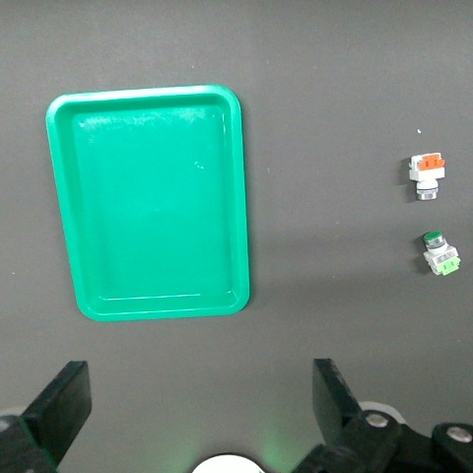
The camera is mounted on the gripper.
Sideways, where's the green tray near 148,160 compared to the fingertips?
10.4 centimeters left
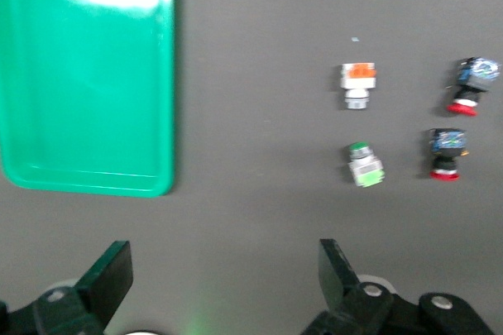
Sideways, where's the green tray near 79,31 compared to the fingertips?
23.3 centimeters left
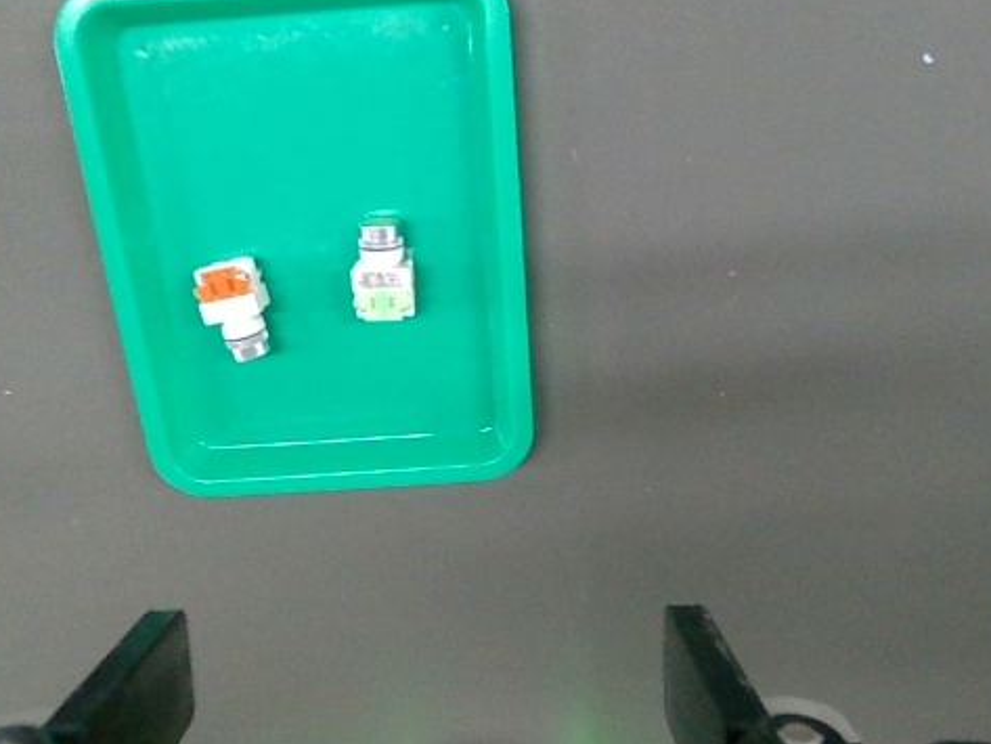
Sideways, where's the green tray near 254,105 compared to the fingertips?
13.2 centimeters left
